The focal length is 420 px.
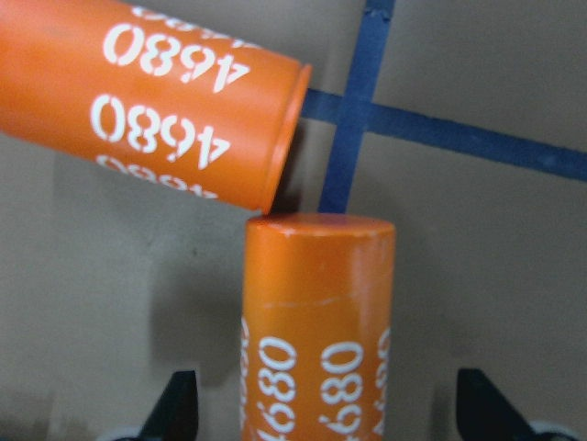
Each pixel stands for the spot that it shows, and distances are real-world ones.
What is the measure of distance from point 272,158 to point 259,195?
0.037 ft

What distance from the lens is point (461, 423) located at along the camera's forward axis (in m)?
0.14

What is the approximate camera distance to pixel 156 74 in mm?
108

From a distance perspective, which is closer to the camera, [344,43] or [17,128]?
[17,128]

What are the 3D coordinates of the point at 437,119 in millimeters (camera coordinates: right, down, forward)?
(51, -37, 155)

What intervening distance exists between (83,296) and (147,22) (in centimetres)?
10.1

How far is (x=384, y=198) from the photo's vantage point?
15.7 cm

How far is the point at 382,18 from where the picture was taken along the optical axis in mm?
150

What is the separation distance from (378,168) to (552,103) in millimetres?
68

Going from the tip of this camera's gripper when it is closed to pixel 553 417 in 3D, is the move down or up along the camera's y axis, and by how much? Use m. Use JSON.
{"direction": "down", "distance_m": 0.020}

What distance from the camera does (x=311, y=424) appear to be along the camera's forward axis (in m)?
0.11

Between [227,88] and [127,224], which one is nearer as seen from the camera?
[227,88]

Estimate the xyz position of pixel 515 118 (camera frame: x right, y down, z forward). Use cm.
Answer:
(8.0, -3.7, 15.6)

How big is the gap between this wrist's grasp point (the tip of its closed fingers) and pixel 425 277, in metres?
0.05

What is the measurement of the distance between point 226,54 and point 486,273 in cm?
12.1

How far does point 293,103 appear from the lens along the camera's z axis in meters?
0.11

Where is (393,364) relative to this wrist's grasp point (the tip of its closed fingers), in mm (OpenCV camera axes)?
(25, -3, 3)

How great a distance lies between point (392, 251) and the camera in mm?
119

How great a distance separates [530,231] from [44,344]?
0.616ft

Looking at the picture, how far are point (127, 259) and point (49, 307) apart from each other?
3.4 centimetres

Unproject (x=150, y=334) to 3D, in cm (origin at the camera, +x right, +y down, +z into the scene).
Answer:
(-5.5, 4.3, 15.9)

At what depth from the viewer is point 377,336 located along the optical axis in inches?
4.60

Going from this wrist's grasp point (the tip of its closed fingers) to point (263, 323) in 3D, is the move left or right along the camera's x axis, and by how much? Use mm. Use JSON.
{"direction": "left", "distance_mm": 21}

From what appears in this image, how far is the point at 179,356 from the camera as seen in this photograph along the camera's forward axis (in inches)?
6.33

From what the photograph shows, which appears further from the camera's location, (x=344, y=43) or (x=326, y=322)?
(x=344, y=43)
